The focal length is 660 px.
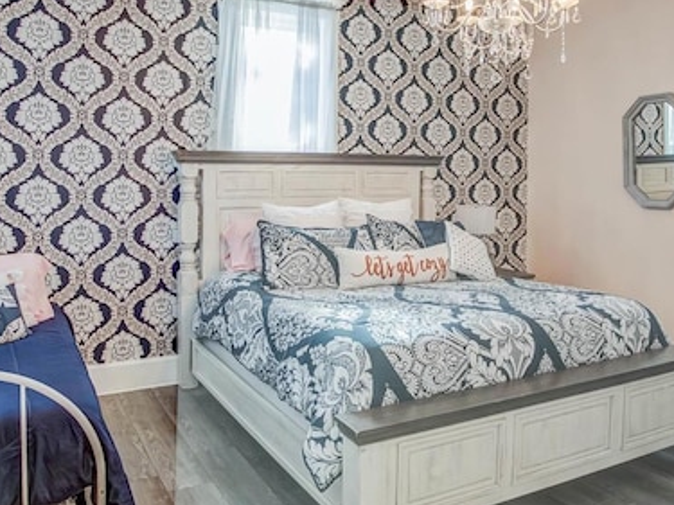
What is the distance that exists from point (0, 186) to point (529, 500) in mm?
3128

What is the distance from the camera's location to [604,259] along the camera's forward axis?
4822 mm

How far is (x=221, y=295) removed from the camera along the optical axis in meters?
3.60

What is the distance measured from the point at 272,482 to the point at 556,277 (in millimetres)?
3281

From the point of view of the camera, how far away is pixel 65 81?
376cm

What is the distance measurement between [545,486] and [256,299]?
60.3 inches

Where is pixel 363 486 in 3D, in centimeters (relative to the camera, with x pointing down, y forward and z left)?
(74, 207, -8)

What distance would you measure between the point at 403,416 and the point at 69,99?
9.07 ft

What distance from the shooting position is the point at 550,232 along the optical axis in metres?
5.28

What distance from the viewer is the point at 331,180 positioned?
14.4 feet

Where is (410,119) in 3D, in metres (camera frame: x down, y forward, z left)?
(-0.98, 4.92, -0.54)

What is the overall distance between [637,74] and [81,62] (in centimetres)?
355

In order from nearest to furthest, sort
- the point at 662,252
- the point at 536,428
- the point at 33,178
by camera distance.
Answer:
the point at 536,428 → the point at 33,178 → the point at 662,252

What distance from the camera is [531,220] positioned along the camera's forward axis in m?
5.46

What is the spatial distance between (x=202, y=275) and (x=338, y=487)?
6.68ft

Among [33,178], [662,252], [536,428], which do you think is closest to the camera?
[536,428]

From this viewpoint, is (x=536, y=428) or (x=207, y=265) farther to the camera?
(x=207, y=265)

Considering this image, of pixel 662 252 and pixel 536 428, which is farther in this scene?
pixel 662 252

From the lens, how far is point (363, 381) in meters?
2.24

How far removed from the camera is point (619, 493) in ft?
9.03

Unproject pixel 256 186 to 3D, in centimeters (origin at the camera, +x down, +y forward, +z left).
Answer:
(-41, 413, 51)

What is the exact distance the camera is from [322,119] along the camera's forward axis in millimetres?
4507

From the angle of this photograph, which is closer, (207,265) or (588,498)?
(588,498)
